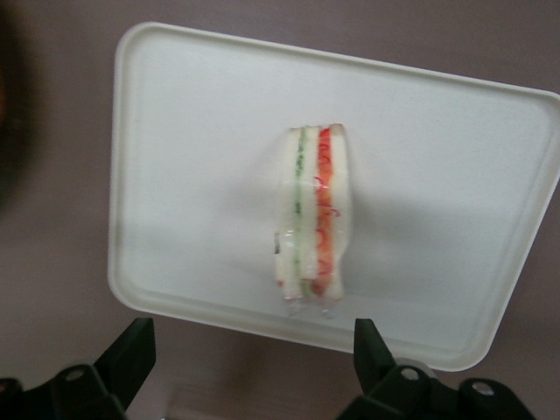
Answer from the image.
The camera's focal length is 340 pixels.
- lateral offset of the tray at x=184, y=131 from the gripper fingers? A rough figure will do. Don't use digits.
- left eight centimetres
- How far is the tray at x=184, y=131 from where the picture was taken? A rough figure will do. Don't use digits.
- thirty centimetres
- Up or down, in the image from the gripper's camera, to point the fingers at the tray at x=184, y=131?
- up
